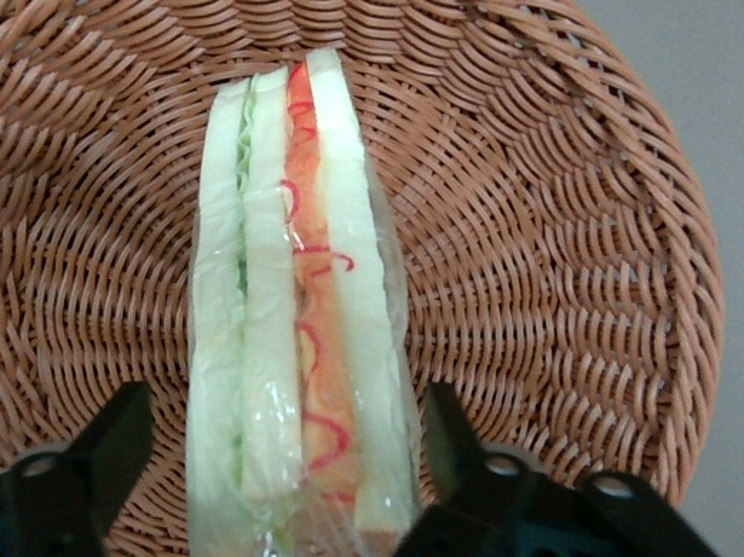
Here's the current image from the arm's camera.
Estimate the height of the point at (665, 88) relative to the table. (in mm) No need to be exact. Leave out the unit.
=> 0
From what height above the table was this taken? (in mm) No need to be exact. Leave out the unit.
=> 232
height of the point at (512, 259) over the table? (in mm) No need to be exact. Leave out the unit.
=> 16
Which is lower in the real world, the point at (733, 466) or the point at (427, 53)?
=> point at (733, 466)
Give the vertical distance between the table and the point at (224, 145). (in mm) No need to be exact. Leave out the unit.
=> 58
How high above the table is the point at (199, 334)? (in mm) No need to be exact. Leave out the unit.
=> 105
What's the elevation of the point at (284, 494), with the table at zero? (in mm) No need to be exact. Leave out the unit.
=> 133
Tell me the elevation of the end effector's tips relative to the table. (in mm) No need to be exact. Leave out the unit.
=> 78
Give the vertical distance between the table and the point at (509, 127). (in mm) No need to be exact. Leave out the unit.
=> 23
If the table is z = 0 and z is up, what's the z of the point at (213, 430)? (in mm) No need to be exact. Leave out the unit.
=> 124
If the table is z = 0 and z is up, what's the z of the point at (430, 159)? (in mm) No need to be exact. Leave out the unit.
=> 18
